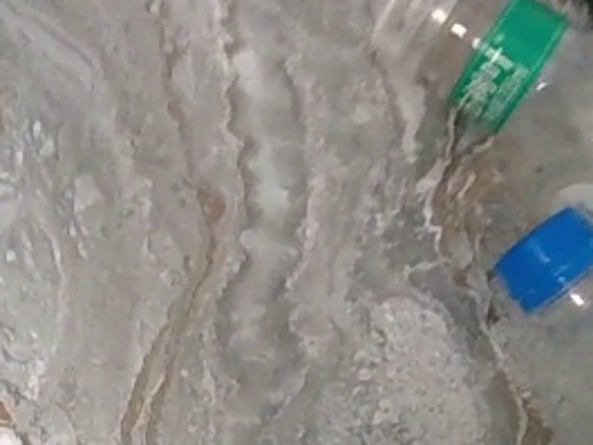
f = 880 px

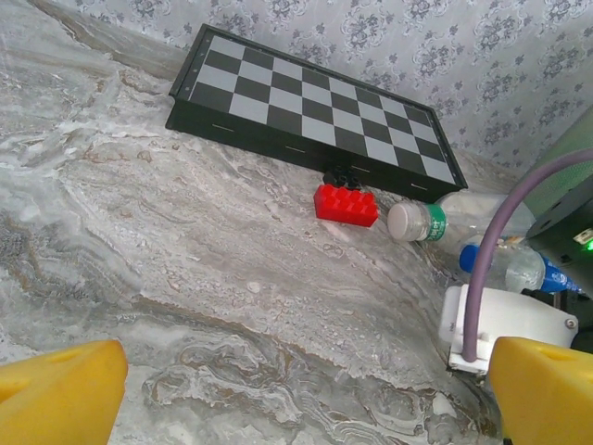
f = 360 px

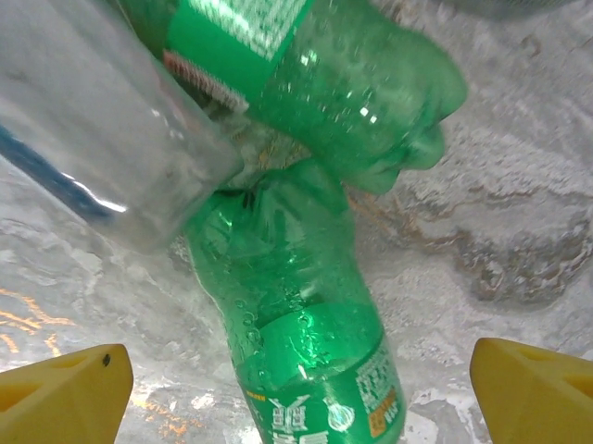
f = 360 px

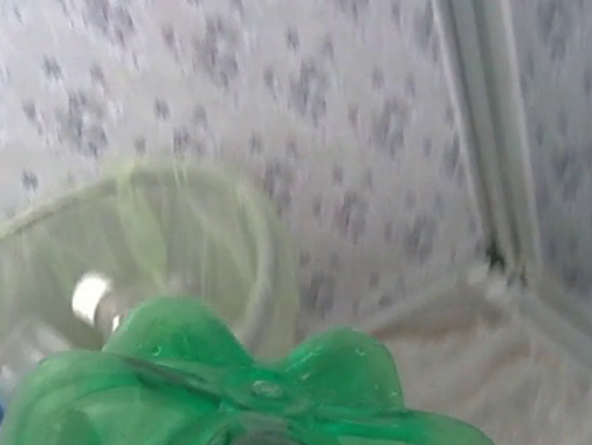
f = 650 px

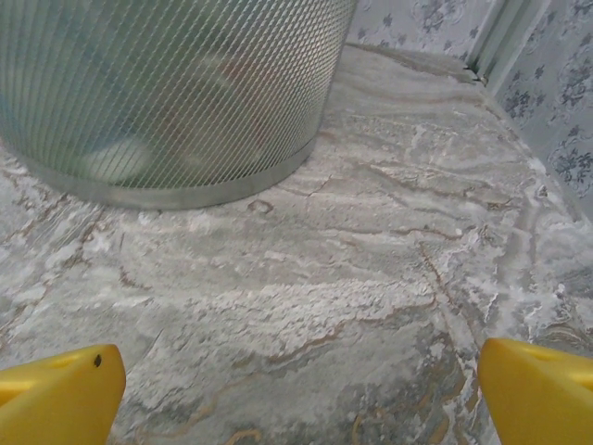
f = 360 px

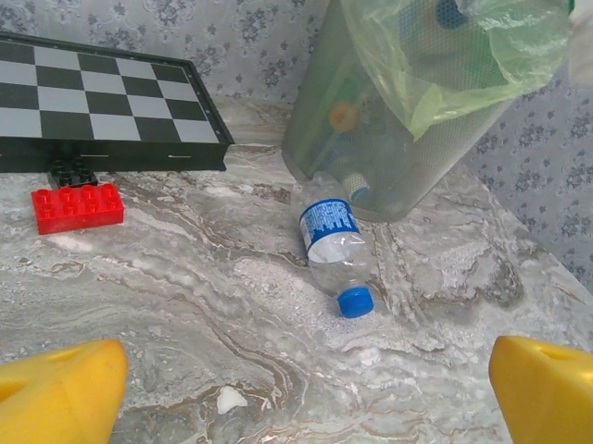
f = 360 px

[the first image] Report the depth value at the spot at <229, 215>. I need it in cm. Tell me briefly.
The depth is 25.7 cm.

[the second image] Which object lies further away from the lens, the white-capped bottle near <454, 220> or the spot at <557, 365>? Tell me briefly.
That would be the white-capped bottle near <454, 220>.

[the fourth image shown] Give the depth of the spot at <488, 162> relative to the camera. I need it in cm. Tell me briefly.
Roughly 62.6 cm from the viewpoint.

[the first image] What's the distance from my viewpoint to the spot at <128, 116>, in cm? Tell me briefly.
The depth is 25.9 cm.

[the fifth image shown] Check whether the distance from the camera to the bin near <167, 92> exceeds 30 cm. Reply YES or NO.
NO

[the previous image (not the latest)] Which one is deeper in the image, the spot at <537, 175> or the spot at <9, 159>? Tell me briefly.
The spot at <537, 175>, by depth.

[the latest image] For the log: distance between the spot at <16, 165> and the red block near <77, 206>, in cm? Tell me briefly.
It comes to 7.4 cm.

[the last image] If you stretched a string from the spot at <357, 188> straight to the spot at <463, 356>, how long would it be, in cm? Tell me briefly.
Roughly 21.3 cm in a straight line.

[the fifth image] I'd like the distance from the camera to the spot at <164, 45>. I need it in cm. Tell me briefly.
13.7 cm or so.

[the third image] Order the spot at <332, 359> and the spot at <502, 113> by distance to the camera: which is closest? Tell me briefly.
The spot at <332, 359> is nearer.

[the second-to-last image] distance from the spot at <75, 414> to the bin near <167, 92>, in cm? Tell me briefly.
I'd say 12.4 cm.

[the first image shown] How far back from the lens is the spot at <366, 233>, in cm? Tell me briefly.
It's roughly 26.5 cm from the lens.

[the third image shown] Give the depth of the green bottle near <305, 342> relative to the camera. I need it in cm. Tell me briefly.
The camera is 11.4 cm from the green bottle near <305, 342>.

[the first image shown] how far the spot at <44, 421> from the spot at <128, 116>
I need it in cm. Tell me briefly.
About 8.8 cm apart.

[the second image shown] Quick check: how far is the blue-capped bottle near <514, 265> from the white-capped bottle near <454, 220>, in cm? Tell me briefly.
roughly 7.7 cm

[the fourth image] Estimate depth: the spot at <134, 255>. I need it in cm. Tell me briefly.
It's about 42.9 cm away.

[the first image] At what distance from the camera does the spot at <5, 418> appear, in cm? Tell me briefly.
I'd estimate 22.5 cm.

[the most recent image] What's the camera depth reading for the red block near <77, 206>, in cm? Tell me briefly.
Its depth is about 29.9 cm.

